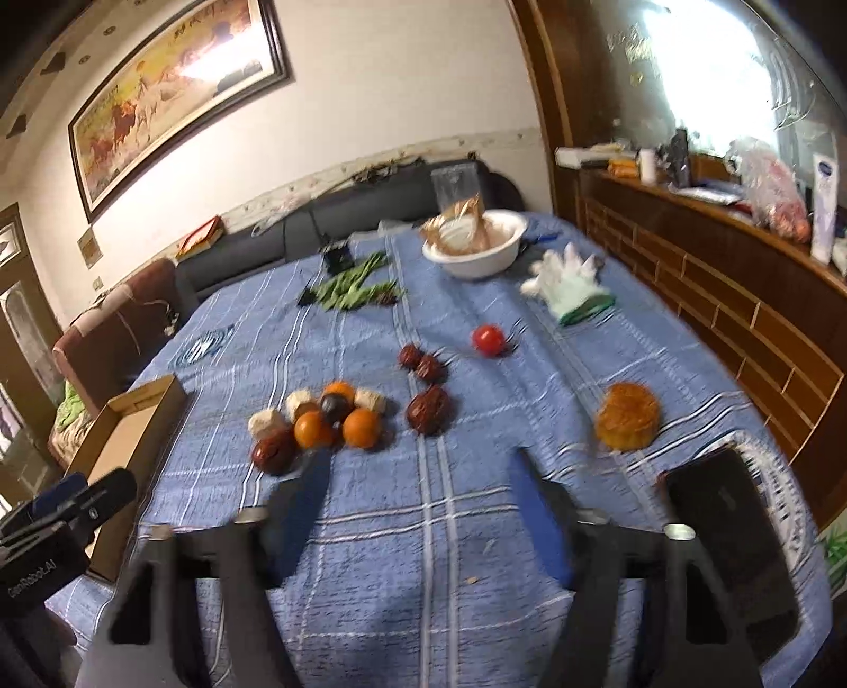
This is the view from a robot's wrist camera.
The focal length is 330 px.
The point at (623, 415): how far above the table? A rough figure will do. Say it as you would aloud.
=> two centimetres
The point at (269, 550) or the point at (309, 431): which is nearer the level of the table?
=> the point at (309, 431)
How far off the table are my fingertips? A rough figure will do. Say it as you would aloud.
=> eight centimetres
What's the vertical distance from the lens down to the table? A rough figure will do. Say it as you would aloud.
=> nineteen centimetres
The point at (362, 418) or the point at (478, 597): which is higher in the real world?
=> the point at (362, 418)
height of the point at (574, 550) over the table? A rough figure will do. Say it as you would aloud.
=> eleven centimetres
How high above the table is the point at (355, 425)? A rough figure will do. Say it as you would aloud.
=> two centimetres
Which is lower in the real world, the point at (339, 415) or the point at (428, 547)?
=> the point at (428, 547)
